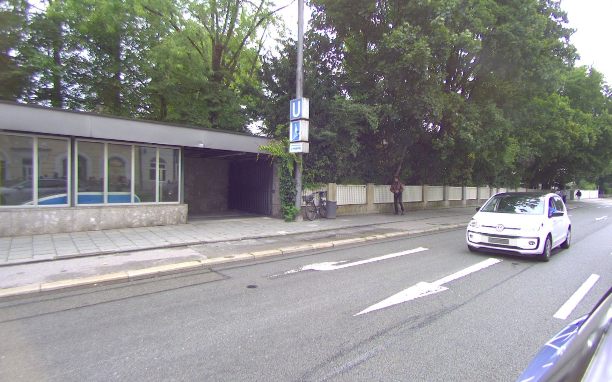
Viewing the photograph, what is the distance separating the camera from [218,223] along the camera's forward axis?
10569 mm

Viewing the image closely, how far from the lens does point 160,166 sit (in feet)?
37.7

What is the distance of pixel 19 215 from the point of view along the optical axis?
25.0 feet

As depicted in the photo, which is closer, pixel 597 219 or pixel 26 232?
pixel 26 232

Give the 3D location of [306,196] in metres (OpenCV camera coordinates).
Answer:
(0.19, 0.35, 12.42)

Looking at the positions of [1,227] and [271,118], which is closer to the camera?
[1,227]

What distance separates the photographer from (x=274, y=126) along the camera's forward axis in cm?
1280

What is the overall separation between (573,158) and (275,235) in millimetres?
38628

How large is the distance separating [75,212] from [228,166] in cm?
775

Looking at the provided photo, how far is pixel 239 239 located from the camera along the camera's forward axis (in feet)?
27.8

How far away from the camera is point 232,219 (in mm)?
11416

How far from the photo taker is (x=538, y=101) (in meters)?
17.7

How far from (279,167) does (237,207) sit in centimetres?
357

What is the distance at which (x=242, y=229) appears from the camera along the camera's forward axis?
9.87 m

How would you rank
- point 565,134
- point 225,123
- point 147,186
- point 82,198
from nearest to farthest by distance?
point 82,198, point 147,186, point 225,123, point 565,134

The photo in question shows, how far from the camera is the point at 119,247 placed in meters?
6.86

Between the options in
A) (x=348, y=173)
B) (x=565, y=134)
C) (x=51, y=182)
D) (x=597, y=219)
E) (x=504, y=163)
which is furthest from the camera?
(x=565, y=134)

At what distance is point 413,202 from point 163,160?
13.5 meters

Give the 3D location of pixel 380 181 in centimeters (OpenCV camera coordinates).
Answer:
(408, -27, 1637)

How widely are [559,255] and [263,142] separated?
8966 mm

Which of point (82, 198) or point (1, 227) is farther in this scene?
point (82, 198)

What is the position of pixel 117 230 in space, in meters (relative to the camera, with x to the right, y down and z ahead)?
(-5.05, 1.14, 8.68)

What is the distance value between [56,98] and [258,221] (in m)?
8.09
